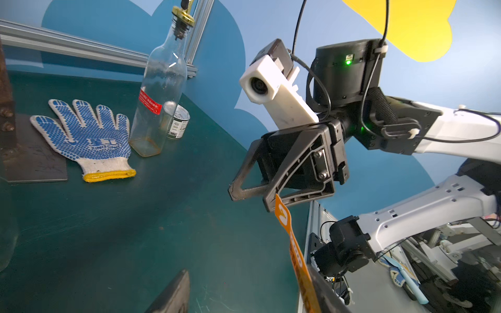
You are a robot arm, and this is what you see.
Q: With depth held fixed, what translation aligns the gripper with the red sticker in millimetres? A rough figure will do. Return JSON. Count right and down as positive.
A: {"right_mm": -172, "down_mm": -49}
Q: How far forward is the red sticker, measured from the fingertips along where the gripper points in millimetres? A rough figure will do. Return JSON.
A: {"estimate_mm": 268}
